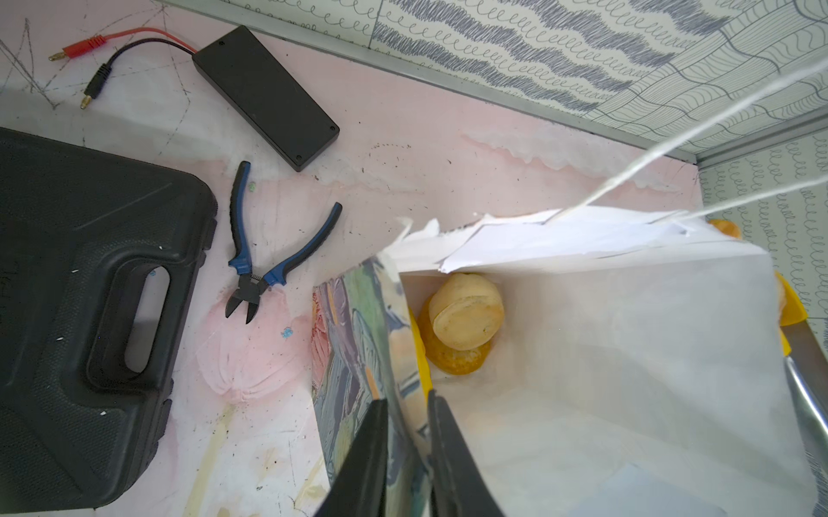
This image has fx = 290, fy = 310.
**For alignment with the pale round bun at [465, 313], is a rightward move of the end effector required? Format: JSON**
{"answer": true}

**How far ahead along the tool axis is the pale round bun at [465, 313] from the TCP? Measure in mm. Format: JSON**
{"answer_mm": 161}

